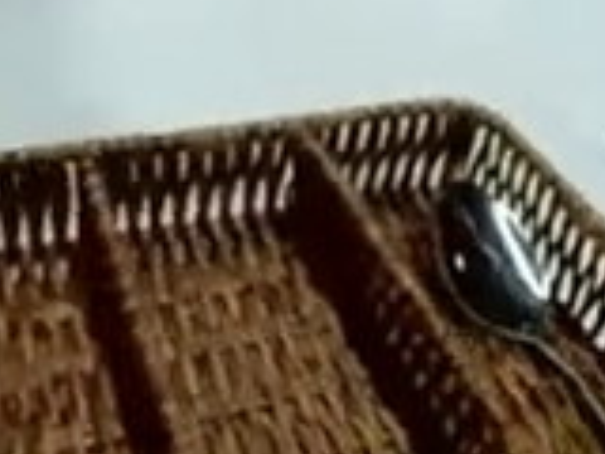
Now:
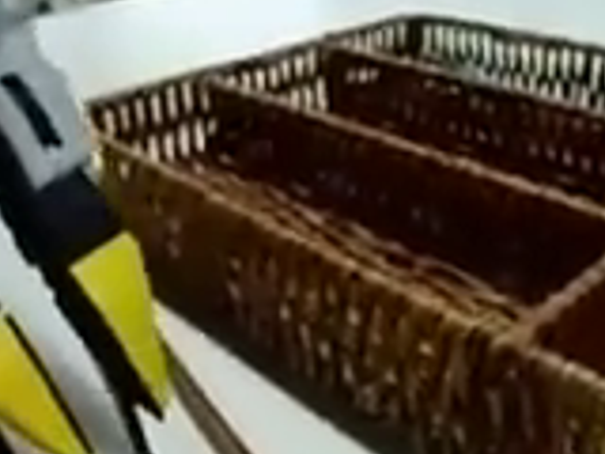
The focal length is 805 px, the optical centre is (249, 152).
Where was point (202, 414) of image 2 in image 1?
out of view
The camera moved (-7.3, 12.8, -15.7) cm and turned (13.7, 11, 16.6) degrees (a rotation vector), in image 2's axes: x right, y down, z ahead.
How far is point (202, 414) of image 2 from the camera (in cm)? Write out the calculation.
Match in image 1: out of view, so can't triangulate
Depth by eye ≈ 23.9 cm
